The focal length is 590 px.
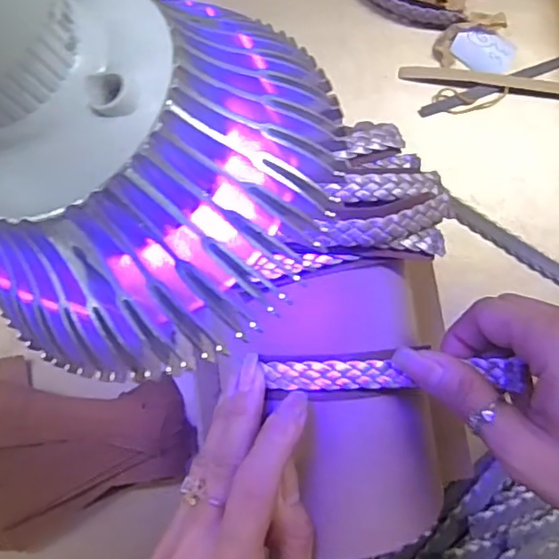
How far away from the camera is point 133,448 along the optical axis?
365mm

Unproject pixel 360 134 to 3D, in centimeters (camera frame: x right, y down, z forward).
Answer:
(4.0, -7.2, 28.3)

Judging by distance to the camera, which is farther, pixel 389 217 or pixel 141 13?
pixel 389 217

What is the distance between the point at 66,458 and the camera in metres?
0.365

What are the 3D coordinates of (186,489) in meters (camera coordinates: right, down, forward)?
(-0.039, 0.086, 0.265)

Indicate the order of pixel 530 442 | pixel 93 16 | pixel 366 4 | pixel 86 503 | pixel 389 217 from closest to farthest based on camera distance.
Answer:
pixel 93 16, pixel 530 442, pixel 389 217, pixel 86 503, pixel 366 4

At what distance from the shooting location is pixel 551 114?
1.324ft

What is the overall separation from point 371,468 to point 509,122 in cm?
25.9

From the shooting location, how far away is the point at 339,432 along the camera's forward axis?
279mm

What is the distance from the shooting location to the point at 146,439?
36.7 centimetres

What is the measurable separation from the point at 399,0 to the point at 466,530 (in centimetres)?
34.0

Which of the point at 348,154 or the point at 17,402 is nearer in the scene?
the point at 348,154

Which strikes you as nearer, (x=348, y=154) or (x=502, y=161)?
(x=348, y=154)

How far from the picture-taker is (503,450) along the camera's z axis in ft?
0.798

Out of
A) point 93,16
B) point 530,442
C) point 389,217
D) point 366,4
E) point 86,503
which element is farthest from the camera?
point 366,4

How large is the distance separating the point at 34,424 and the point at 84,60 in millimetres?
324

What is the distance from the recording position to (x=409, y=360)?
0.266 metres

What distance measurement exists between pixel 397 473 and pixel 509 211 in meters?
0.206

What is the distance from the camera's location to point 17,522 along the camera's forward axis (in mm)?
367

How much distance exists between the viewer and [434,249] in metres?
0.291

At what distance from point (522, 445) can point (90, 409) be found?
249 mm

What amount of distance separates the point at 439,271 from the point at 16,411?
27.7 centimetres

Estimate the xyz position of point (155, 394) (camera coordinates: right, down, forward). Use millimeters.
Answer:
(-75, 68, 378)
